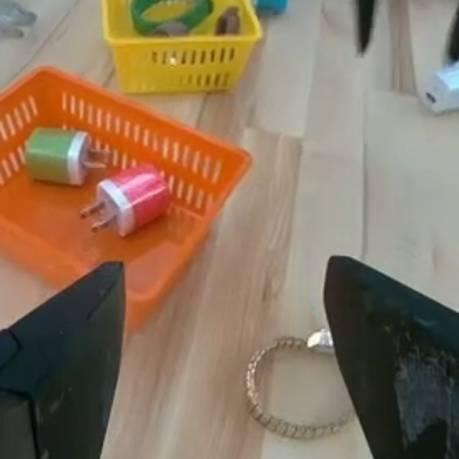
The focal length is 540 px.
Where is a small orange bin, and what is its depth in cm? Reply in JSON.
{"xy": [19, 198], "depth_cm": 33.9}
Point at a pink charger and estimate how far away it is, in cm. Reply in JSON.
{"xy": [133, 200], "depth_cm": 30.9}
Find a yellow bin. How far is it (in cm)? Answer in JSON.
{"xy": [192, 64], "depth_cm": 40.2}
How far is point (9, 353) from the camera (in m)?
0.066
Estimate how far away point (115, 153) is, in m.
0.350
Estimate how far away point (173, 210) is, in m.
0.341
